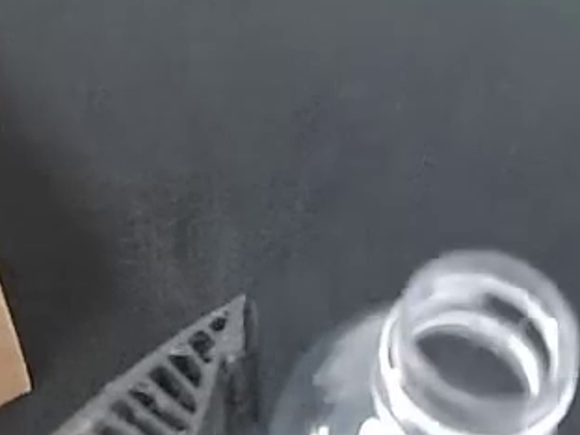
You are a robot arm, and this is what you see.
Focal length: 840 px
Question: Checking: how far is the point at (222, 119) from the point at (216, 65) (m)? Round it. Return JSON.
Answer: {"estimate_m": 0.02}

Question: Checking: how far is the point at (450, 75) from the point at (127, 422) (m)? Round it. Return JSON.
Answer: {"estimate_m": 0.18}

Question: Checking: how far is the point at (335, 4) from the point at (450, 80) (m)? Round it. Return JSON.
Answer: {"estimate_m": 0.05}

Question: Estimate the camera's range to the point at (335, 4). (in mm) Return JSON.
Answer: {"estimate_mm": 277}

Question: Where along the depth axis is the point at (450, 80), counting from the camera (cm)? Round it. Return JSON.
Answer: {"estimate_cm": 26}

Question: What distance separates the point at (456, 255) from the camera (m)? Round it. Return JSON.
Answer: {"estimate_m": 0.22}

